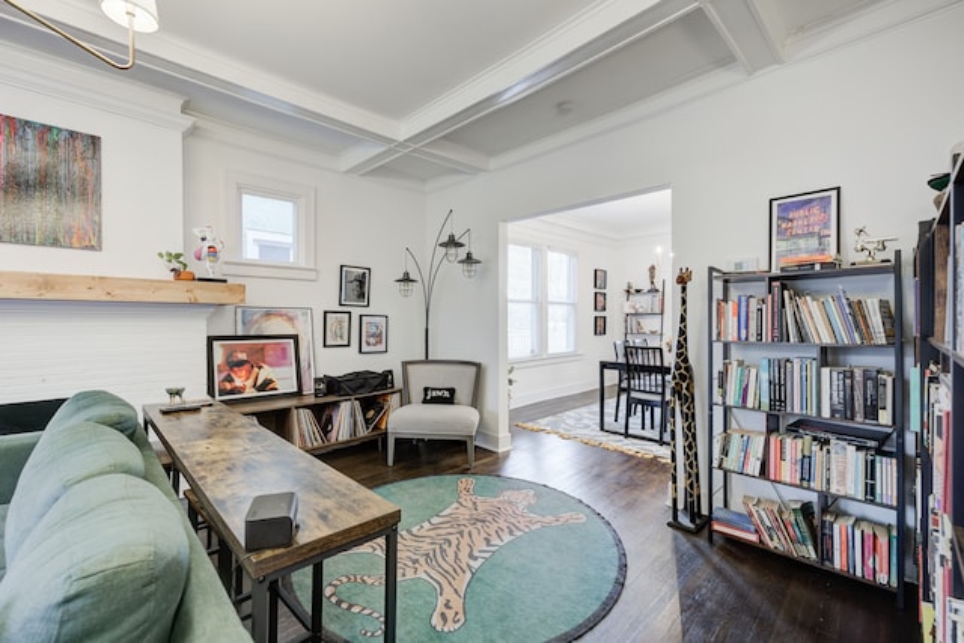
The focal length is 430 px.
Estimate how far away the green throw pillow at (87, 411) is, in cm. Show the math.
Edges: (50, 419), (139, 425)
Physical size: about 35.1 cm
Apparent size = sqrt((139 - 50)^2 + (425 - 419)^2) = 89 px
Depth = focal length * physical size / apparent size = 430 * 35.1 / 89 = 169.6 cm
